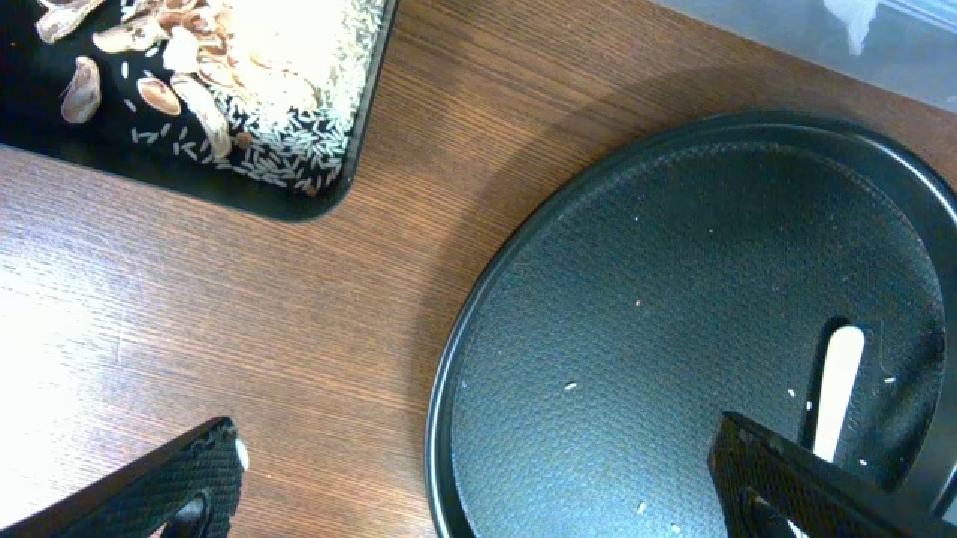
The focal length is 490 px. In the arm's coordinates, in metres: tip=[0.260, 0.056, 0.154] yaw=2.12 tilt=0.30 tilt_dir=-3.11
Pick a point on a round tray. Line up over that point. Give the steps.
Round tray: at (628, 344)
Where the gripper would land: (430, 271)
Offset right in the image ~ 0.115 m
Offset up in the image ~ -0.046 m
Image right, in the arm's axes = (cos(yaw), sin(yaw)) = (cos(2.12), sin(2.12)) = (-0.522, 0.853)
Image up, in the arm's axes = (-sin(yaw), cos(yaw)) = (-0.853, -0.522)
Move = offset right * image right + offset up * image up = 0.115 * (-0.522, 0.853) + (-0.046) * (-0.853, -0.522) = (-0.021, 0.122) m
New position = tip + move = (0.260, 0.056) + (-0.021, 0.122) = (0.239, 0.178) m
Distance to move = sqrt((-0.021)**2 + 0.122**2) = 0.124 m
Already lined up (within 0.02 m)? 0.124 >= 0.02, so no
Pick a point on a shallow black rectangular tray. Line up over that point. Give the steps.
Shallow black rectangular tray: at (337, 186)
Where the gripper would land: (430, 271)
Offset right in the image ~ -0.046 m
Offset up in the image ~ 0.044 m
Image right, in the arm's axes = (cos(yaw), sin(yaw)) = (cos(2.12), sin(2.12)) = (-0.522, 0.853)
Image up, in the arm's axes = (-sin(yaw), cos(yaw)) = (-0.853, -0.522)
Move = offset right * image right + offset up * image up = -0.046 * (-0.522, 0.853) + 0.044 * (-0.853, -0.522) = (-0.014, -0.062) m
New position = tip + move = (0.260, 0.056) + (-0.014, -0.062) = (0.246, -0.006) m
Distance to move = sqrt((-0.014)**2 + (-0.062)**2) = 0.064 m
Already lined up (within 0.02 m)? 0.064 >= 0.02, so no
